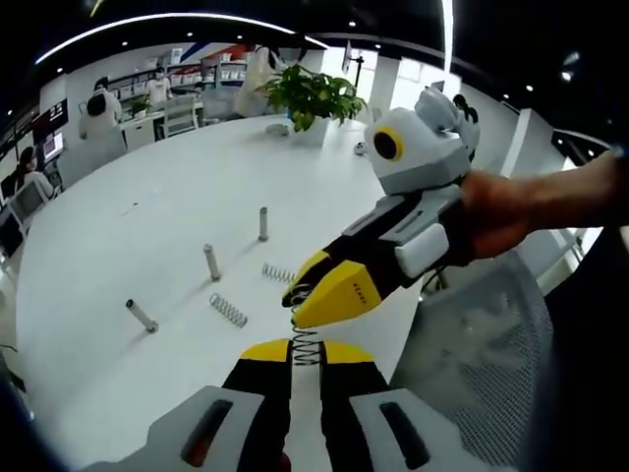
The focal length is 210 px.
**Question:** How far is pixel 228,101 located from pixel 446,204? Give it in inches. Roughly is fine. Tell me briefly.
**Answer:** The estimated distance from pixel 446,204 to pixel 228,101 is 114 in.

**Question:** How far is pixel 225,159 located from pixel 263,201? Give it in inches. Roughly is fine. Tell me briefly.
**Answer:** The estimated distance from pixel 263,201 to pixel 225,159 is 11 in.

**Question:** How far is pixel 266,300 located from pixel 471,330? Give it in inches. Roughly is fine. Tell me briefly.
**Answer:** The estimated distance from pixel 471,330 to pixel 266,300 is 10 in.

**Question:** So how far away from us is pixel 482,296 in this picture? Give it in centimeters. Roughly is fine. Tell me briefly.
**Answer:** In camera coordinates, pixel 482,296 has a depth of 18 cm.

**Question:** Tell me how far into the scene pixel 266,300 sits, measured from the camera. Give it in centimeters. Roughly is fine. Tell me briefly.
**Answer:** Measured from the camera, pixel 266,300 is 25 cm away.

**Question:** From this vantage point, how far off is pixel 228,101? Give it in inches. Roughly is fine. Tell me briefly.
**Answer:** Pixel 228,101 sits 81 in from the camera.

